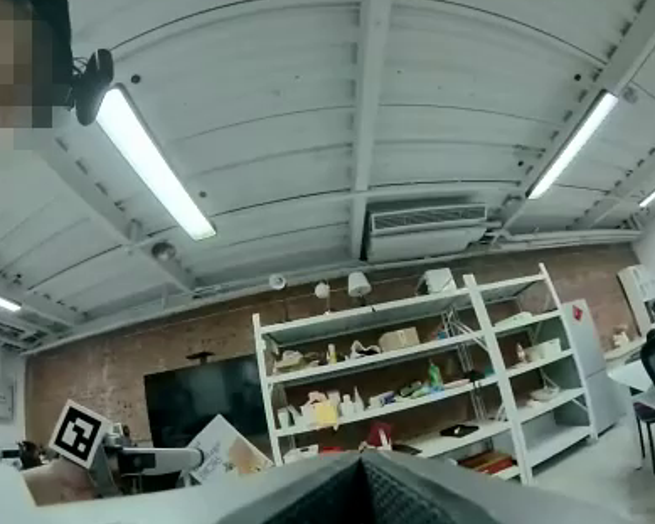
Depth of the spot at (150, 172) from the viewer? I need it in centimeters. Approximately 138 cm
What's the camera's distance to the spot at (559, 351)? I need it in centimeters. Approximately 177 cm
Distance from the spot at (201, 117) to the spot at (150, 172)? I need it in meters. Approximately 0.48 m
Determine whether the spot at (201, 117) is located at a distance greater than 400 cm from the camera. Nope
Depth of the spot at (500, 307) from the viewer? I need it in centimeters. Approximately 265 cm
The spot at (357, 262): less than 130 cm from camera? Nope
